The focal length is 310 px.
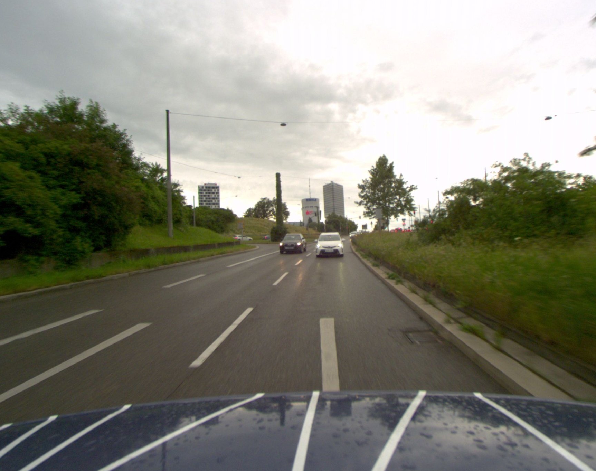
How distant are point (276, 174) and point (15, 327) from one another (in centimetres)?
4962

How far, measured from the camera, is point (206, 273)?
14217 millimetres

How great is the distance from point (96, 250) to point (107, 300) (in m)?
9.10

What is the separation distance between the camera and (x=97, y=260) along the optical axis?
14708mm

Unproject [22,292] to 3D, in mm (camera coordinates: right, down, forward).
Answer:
(-7712, 1570, 9141)

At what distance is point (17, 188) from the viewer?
415 inches

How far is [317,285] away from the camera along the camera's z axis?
32.1 ft

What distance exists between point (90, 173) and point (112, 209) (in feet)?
11.6

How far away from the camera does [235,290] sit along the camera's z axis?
32.0 feet

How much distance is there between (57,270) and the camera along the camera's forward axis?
12.5 metres

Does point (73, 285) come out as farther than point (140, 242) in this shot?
No

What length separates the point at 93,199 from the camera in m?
13.2

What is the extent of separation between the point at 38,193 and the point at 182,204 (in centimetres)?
1792

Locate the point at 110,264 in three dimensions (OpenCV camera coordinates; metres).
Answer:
(-9.04, 1.36, 15.39)

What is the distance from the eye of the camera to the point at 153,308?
773cm

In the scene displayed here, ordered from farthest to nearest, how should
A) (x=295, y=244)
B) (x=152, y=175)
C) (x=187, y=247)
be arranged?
(x=152, y=175), (x=295, y=244), (x=187, y=247)

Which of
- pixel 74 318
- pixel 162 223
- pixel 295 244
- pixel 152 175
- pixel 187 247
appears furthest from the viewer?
pixel 152 175

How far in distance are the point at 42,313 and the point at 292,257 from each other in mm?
14964

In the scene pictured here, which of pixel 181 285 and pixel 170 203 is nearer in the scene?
pixel 181 285

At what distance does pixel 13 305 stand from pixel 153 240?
14.2 meters

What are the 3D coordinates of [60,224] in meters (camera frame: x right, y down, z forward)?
(-9.48, -0.43, 12.91)

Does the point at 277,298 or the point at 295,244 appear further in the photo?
the point at 295,244

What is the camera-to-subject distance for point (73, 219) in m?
13.3
